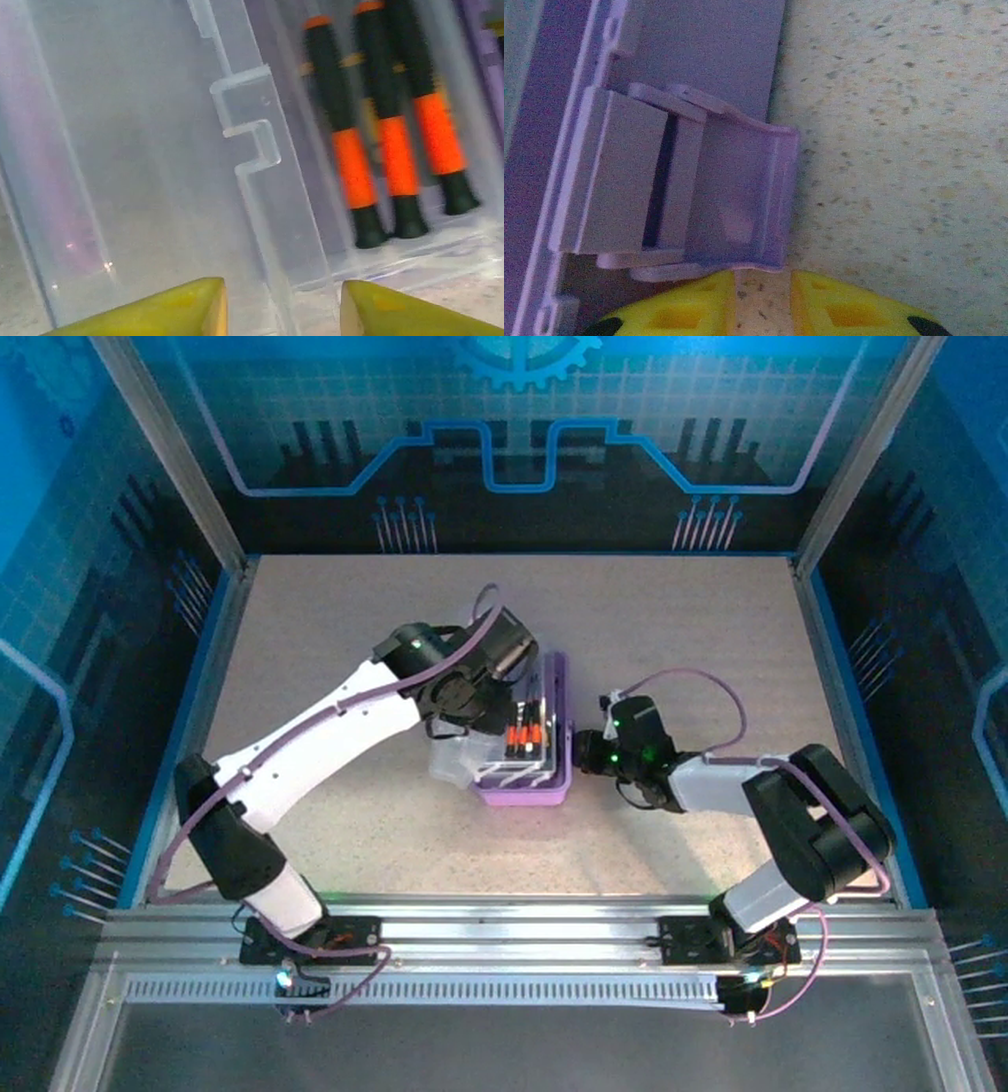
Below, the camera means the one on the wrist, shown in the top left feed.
The TCP must translate sideways to align with the lid at <105, 94>, by 12 cm to the left.
By my estimate, the lid at <105, 94> is 30 cm from the camera.
